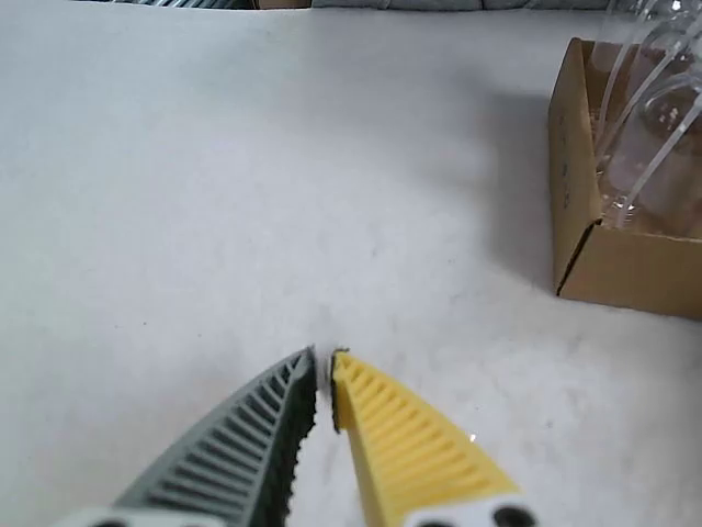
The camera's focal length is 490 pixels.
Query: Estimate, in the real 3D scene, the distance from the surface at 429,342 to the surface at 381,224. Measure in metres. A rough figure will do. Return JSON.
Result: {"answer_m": 0.09}
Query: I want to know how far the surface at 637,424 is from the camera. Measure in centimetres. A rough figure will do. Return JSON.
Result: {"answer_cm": 23}
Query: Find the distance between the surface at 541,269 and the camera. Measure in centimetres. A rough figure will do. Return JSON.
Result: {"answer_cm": 28}
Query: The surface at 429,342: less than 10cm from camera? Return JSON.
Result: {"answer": false}
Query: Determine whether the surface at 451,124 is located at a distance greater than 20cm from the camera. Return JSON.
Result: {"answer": true}
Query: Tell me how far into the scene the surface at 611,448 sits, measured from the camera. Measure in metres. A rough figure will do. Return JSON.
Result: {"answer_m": 0.22}
